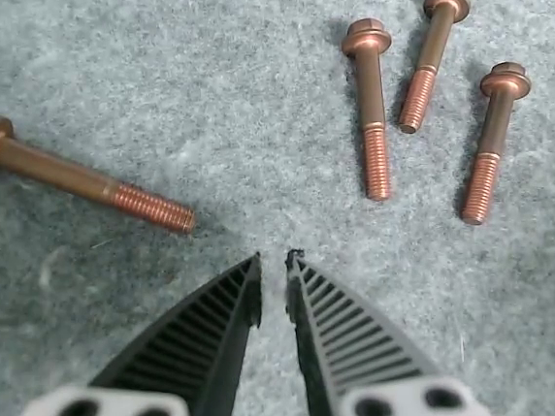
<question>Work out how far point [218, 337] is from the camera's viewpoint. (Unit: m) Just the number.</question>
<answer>0.098</answer>
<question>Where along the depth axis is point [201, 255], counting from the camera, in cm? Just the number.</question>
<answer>15.2</answer>
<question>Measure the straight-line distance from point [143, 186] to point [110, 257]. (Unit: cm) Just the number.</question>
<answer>2.6</answer>
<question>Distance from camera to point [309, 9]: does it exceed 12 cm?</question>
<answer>Yes.</answer>
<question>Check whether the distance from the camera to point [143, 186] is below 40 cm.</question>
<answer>Yes.</answer>
